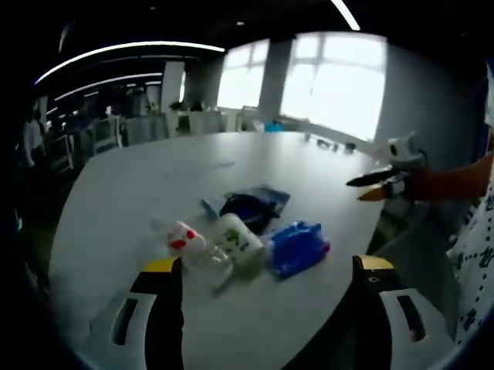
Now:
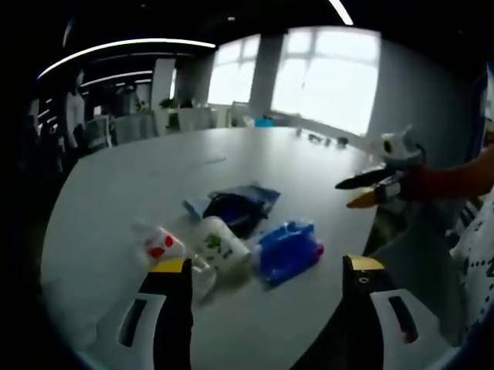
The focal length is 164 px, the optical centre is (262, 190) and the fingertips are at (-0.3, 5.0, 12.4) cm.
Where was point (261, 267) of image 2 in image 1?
[273, 261]
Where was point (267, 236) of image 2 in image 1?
[278, 233]
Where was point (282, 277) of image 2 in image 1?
[291, 271]
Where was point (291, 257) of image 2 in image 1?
[299, 253]
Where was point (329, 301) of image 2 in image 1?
[333, 295]
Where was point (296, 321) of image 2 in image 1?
[303, 310]
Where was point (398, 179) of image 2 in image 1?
[403, 178]
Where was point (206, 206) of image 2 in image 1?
[222, 206]
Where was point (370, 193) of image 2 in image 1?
[377, 189]
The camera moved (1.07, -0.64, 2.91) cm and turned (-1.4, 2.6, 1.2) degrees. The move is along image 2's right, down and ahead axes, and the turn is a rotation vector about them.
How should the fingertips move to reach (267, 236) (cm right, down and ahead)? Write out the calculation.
In image 1: (278, 233)
Lens distortion: small
With the camera's turn undone = (278, 233) rotated by (1.4, -2.6, -1.2) degrees = (271, 228)
Parallax in y = 228 - 236 = -8 px, too small to triangulate
Estimated depth ~ 30.8 cm
Right of the camera ~ 1.0 cm
Down from the camera ~ 8.9 cm
Offset = (right, down, depth) - fingertips = (1.0, 8.9, 30.8) - (-0.3, 5.0, 12.4) = (1.3, 3.9, 18.4) cm
If I closed now, would that point be between the fingertips? no
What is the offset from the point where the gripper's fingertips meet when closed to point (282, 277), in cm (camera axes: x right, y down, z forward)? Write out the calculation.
In image 1: (291, 271)
Lens distortion: too large to triangulate
Estimated depth ~ 23.0 cm
Right of the camera ~ 3.2 cm
Down from the camera ~ 13.8 cm
Offset = (right, down, depth) - fingertips = (3.2, 13.8, 23.0) - (-0.3, 5.0, 12.4) = (3.5, 8.8, 10.6) cm
If I closed now, would that point be between the fingertips? no
